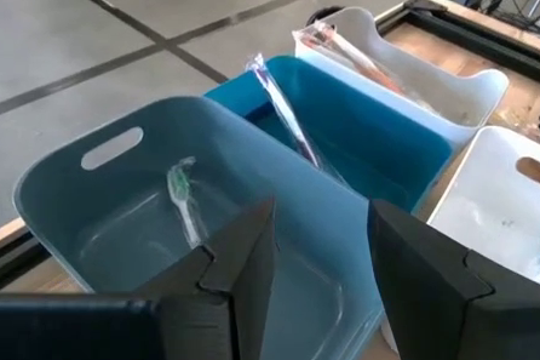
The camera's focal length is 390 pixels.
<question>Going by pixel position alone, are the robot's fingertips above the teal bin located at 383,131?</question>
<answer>No</answer>
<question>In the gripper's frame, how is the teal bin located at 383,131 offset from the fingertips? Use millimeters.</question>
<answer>Right: 77mm / down: 49mm / forward: 249mm</answer>
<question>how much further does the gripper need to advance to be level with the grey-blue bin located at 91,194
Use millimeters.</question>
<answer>142mm</answer>
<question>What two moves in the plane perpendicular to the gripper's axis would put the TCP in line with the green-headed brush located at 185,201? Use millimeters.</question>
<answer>Left: 89mm / down: 83mm</answer>
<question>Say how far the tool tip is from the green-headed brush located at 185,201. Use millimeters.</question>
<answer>212mm</answer>
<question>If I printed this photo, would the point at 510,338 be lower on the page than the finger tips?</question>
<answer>Yes</answer>
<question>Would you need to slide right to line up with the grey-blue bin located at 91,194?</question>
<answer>No</answer>
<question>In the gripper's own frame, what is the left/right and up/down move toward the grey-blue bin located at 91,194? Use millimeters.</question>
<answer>Left: 143mm / down: 61mm</answer>
